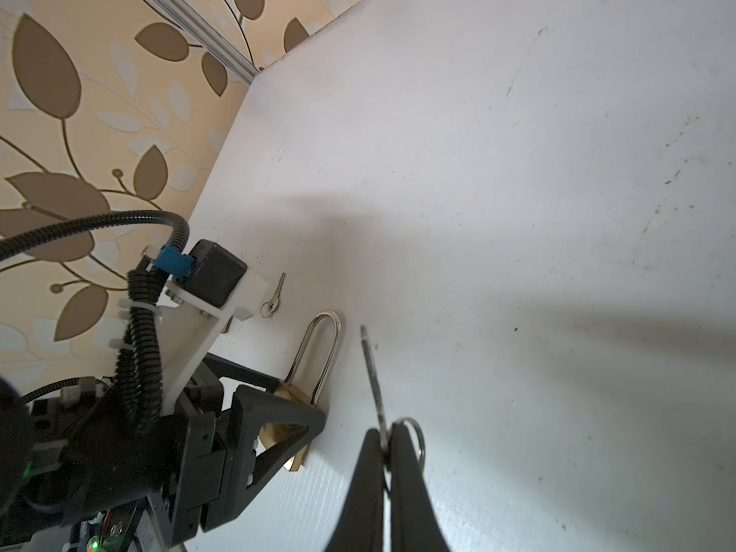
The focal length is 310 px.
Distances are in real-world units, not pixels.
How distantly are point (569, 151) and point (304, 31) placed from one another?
0.648 metres

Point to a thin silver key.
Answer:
(373,377)

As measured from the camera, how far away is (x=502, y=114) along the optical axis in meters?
0.231

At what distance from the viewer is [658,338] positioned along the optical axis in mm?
133

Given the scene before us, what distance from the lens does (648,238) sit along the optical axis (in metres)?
0.147

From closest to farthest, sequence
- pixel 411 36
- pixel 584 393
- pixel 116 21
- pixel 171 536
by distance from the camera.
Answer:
1. pixel 584 393
2. pixel 171 536
3. pixel 411 36
4. pixel 116 21

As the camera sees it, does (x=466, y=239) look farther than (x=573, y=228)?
Yes

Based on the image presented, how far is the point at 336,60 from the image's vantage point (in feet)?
1.554

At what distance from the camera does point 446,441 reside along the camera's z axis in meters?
0.181

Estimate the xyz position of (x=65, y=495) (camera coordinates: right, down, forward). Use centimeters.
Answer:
(-13.7, 9.3, 15.1)

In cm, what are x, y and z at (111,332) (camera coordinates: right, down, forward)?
(-52.9, 10.8, 67.6)

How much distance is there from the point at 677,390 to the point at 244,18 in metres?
0.861

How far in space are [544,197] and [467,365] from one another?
0.110 meters

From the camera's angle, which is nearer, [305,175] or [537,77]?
[537,77]

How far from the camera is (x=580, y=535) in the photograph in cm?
13.1

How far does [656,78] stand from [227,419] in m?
0.318

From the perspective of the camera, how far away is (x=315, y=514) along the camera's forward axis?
22.4 cm

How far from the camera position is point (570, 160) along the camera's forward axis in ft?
0.608
